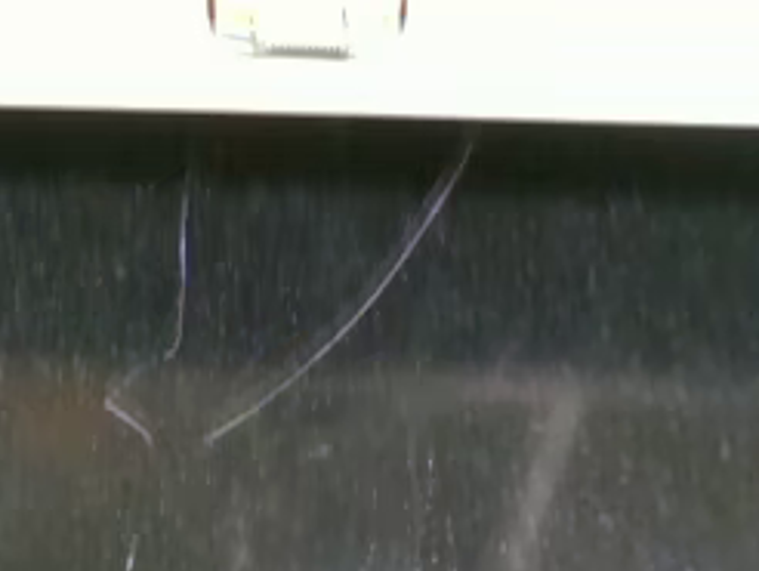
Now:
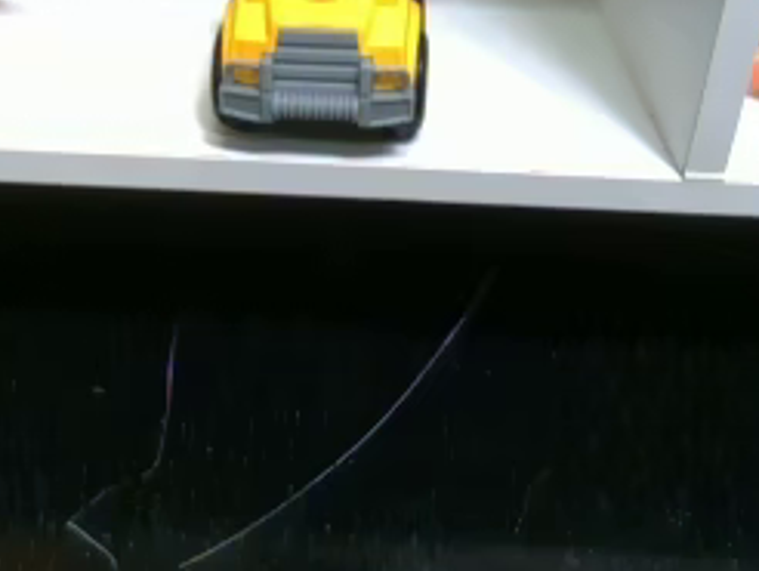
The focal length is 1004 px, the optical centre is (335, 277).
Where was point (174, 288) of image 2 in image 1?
[180, 158]
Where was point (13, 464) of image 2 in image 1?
[52, 346]
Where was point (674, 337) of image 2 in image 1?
[644, 199]
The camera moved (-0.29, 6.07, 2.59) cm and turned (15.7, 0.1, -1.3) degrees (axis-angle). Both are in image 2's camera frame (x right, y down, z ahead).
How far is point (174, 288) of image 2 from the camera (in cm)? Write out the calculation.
In image 1: (180, 158)
Lens distortion: small
Without the rotation = (180, 158) rotated by (-15.7, -0.1, 1.3) degrees = (177, 431)
Disparity in y = 431 - 288 = 143 px
Pixels from centre = 431 - 277 = 154 px
Depth = (focal length * move down - pixels from centre * move ahead) / disparity = (1004 * 6.07 - 154 * 2.59) / 143 = (6094.28 - 398.86) / 143 = 5695.42 / 143 = 39.8 cm
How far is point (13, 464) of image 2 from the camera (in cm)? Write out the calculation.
In image 1: (52, 346)
Lens distortion: small
Without the rotation = (52, 346) rotated by (-15.7, -0.1, 1.3) degrees = (29, 628)
Disparity in y = 628 - 464 = 164 px
Pixels from centre = 628 - 277 = 351 px
Depth = (focal length * move down - pixels from centre * move ahead) / disparity = (1004 * 6.07 - 351 * 2.59) / 164 = (6094.28 - 909.09) / 164 = 5185.19 / 164 = 31.6 cm
